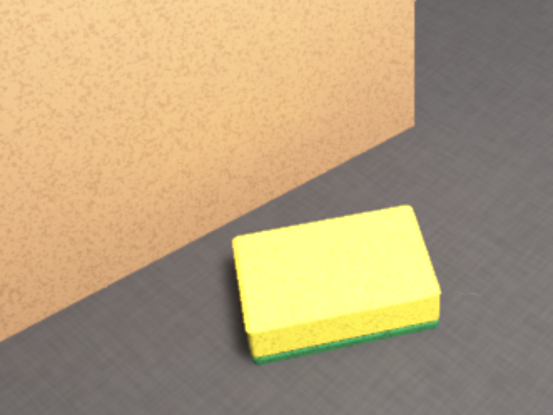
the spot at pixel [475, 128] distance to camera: 22 inches.
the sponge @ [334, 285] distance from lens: 18 inches.
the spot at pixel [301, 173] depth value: 21 inches.
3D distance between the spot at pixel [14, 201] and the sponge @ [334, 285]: 6 inches.
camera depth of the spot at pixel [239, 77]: 18 inches.
